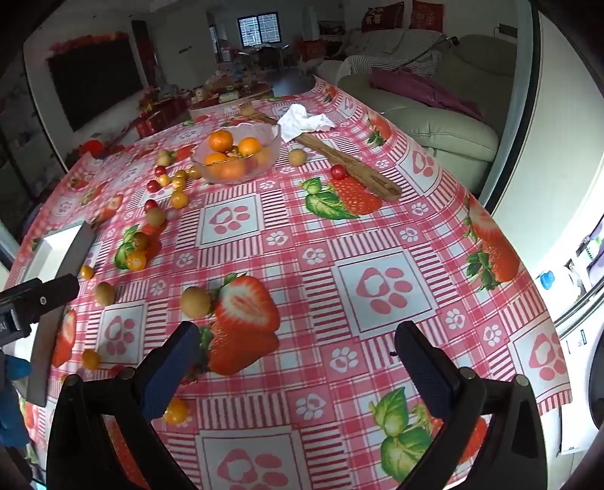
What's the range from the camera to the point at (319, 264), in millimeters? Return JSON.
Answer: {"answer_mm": 206}
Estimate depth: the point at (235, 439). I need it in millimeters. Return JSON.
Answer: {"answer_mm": 118}
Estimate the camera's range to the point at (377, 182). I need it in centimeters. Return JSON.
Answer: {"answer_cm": 27.1}
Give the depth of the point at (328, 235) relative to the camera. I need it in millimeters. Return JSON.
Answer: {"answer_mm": 227}
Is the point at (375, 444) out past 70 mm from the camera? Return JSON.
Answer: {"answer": true}
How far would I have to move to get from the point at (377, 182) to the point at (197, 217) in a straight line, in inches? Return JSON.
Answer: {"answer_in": 9.1}
